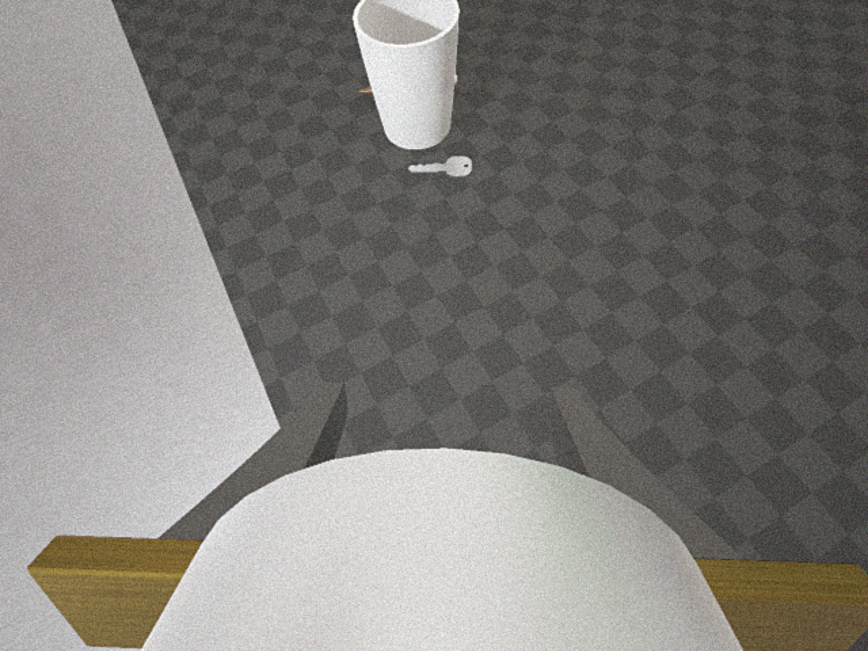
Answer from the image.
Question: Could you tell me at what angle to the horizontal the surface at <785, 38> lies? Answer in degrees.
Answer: 0

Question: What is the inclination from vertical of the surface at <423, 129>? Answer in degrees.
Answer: 6

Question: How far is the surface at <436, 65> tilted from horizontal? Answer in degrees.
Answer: 86

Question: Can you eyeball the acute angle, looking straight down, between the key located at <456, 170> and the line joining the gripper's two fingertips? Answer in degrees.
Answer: 1

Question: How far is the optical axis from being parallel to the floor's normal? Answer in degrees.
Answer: 23

